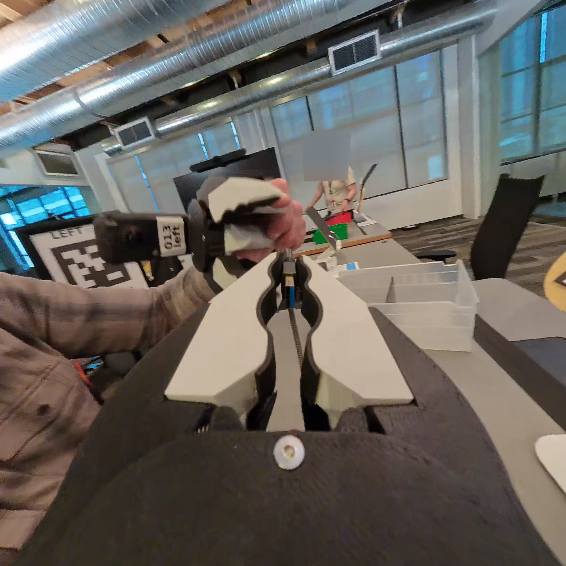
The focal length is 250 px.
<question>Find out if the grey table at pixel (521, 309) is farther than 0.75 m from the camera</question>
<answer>No</answer>
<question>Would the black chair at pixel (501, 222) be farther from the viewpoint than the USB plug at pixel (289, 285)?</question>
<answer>Yes</answer>
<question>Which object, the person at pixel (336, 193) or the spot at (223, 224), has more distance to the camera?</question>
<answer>person at pixel (336, 193)</answer>
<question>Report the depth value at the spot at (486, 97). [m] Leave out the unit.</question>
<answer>3.78</answer>
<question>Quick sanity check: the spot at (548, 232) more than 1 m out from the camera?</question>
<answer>Yes</answer>
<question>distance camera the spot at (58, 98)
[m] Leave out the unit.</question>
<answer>3.04</answer>
